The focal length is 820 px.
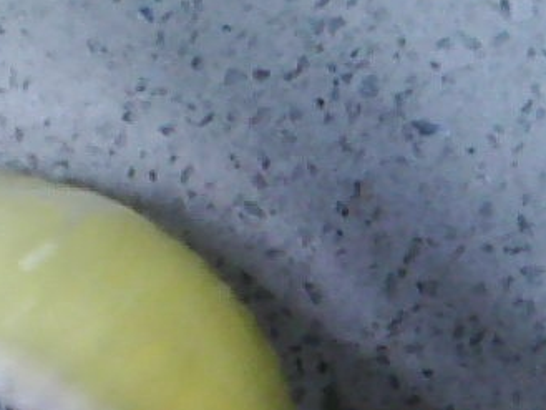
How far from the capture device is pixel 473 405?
14.9 centimetres

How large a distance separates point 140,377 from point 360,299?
2.81 inches

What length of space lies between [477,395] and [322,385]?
28 millimetres

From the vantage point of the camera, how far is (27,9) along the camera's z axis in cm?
13.9

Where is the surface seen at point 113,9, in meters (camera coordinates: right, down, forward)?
(-0.027, -0.033, 0.140)

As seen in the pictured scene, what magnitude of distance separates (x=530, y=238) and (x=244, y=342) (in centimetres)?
7.0

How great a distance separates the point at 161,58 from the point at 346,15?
0.107 ft

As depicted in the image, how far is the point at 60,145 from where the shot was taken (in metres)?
0.140

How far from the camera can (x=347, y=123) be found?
0.477 feet

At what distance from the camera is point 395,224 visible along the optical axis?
5.78 inches

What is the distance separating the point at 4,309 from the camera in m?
0.077

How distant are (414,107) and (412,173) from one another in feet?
0.038

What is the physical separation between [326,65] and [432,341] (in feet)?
0.172

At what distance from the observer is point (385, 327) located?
147mm

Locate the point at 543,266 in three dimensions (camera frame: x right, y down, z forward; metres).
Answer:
(0.048, 0.011, 0.150)

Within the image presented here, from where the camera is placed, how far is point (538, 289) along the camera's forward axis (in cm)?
15.0

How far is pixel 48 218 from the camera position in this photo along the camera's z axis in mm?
89

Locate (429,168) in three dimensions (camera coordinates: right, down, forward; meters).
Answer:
(0.028, -0.006, 0.147)
